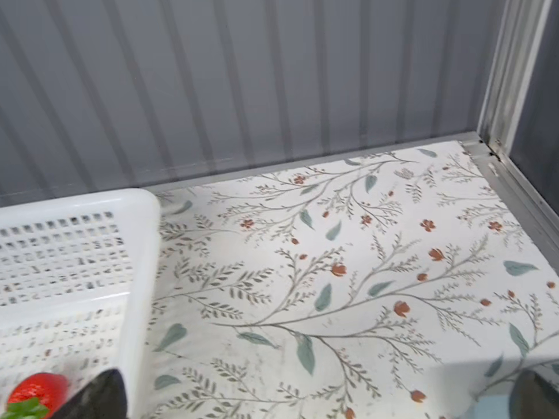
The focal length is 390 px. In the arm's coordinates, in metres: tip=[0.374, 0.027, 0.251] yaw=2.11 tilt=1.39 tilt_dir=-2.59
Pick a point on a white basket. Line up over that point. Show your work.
White basket: at (15, 290)
Going straight down, the gripper lands: below the image
Error right in the image ≈ -0.305 m
Error up in the image ≈ 0.181 m
Image right, in the arm's axes = (cos(yaw), sin(yaw)) = (cos(2.11), sin(2.11)) = (-0.513, 0.858)
Image up, in the arm's axes = (-sin(yaw), cos(yaw)) = (-0.858, -0.513)
Move = error right * image right + error up * image up = -0.305 * (-0.513, 0.858) + 0.181 * (-0.858, -0.513) = (0.001, -0.355) m
New position = tip + move = (0.374, 0.027) + (0.001, -0.355) = (0.375, -0.328) m
Length of the move = sqrt(0.001^2 + (-0.355)^2) = 0.355 m
Already lined up (within 0.02 m)? 0.355 >= 0.02, so no
